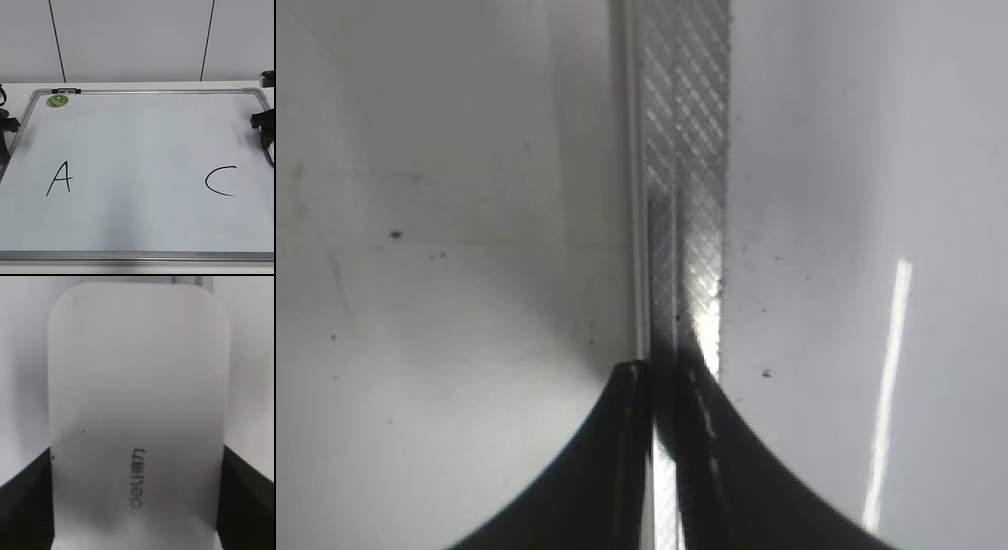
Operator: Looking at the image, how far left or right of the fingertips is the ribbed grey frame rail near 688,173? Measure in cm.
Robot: right 0.6
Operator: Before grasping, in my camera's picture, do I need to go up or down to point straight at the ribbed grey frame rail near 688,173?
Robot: up
